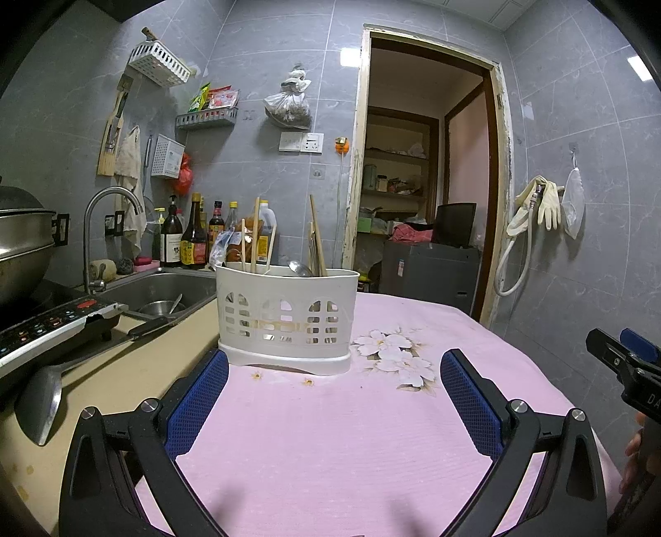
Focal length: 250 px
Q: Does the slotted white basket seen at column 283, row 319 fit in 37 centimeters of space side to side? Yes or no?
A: yes
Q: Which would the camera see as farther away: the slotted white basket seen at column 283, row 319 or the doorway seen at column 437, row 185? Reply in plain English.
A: Looks like the doorway.
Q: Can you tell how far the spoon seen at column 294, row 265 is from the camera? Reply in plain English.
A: I'd say 33.0 centimeters.
